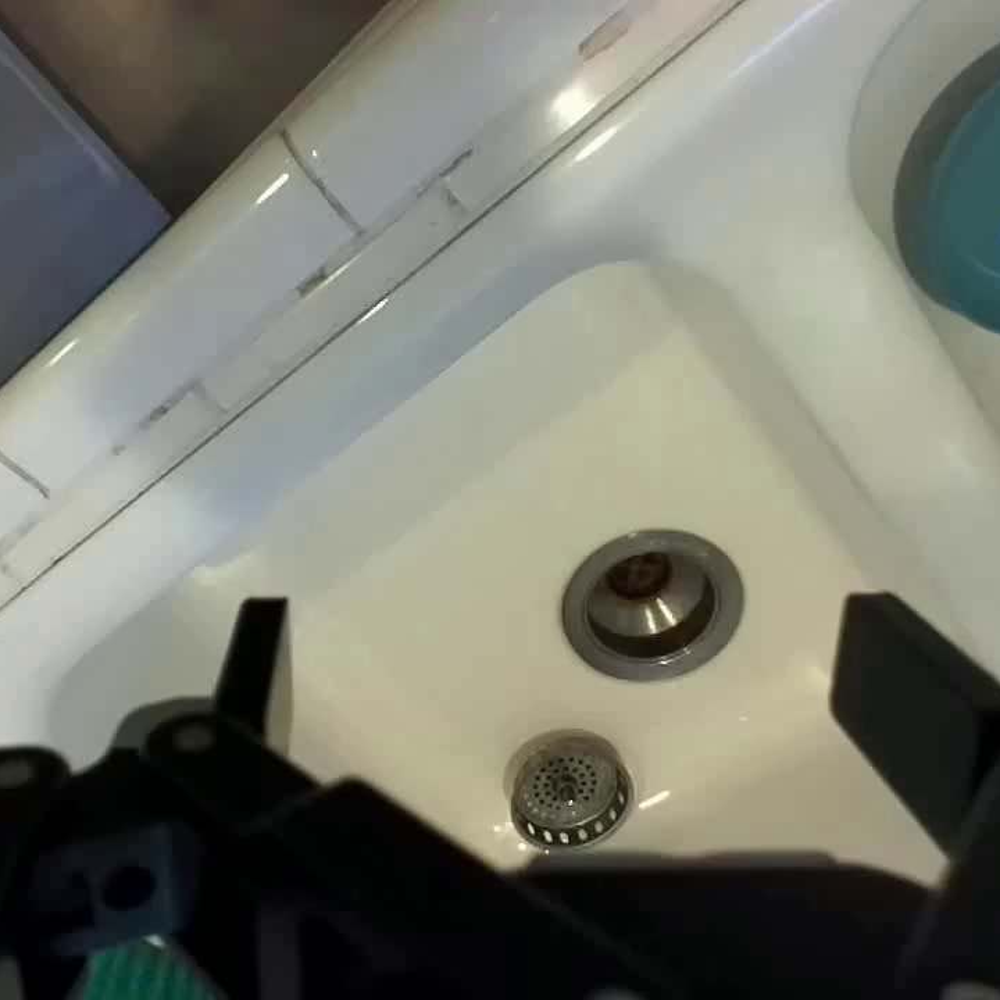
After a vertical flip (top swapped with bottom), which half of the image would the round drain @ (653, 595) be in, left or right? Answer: right
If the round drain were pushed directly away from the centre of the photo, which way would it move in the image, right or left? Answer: right
